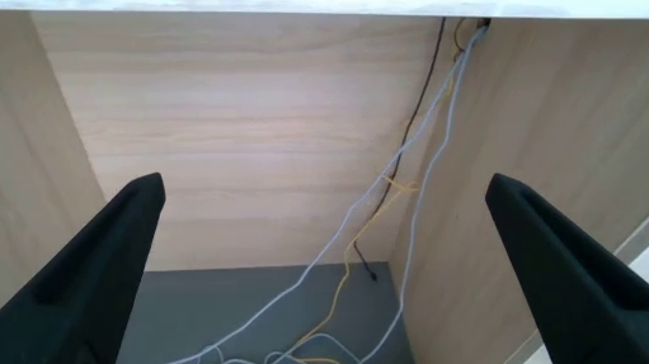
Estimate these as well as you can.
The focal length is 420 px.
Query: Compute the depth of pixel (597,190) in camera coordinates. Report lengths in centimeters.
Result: 52.4 cm
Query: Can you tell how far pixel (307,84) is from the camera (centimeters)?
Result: 84.1 cm
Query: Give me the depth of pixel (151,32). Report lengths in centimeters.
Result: 73.4 cm
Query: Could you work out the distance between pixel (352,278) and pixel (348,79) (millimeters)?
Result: 600 mm
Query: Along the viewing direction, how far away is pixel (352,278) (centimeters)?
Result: 121.2 cm
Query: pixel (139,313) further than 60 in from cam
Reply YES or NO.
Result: NO
